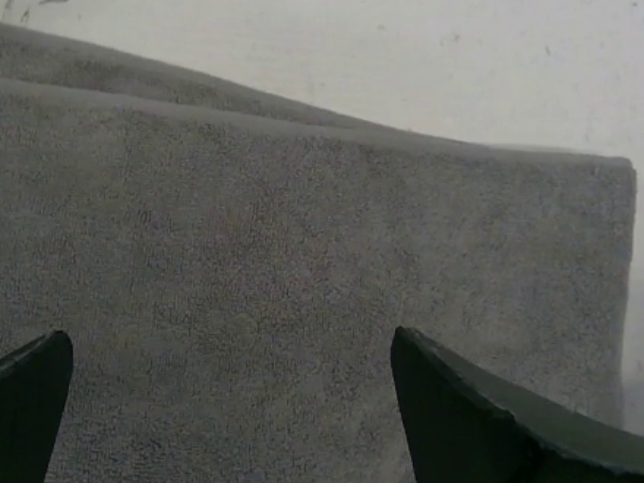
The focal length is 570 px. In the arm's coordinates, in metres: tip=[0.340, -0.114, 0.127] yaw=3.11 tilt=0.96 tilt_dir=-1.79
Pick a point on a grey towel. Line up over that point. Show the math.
Grey towel: at (230, 262)
Where the gripper would land: (182, 322)
Error right in the image ≈ 0.020 m
Error up in the image ≈ 0.026 m
Image right, in the arm's axes = (cos(yaw), sin(yaw)) = (cos(3.11), sin(3.11)) = (-1.000, 0.032)
Image up, in the arm's axes = (-sin(yaw), cos(yaw)) = (-0.032, -1.000)
Move = error right × image right + error up × image up = 0.020 × (-1.000, 0.032) + 0.026 × (-0.032, -1.000) = (-0.021, -0.025) m
Goal = tip + move = (0.340, -0.114) + (-0.021, -0.025) = (0.319, -0.139) m
Distance to move = √((-0.021)² + (-0.025)²) = 0.033 m
Lined up already (within 0.02 m)? 0.033 ≥ 0.02, so no
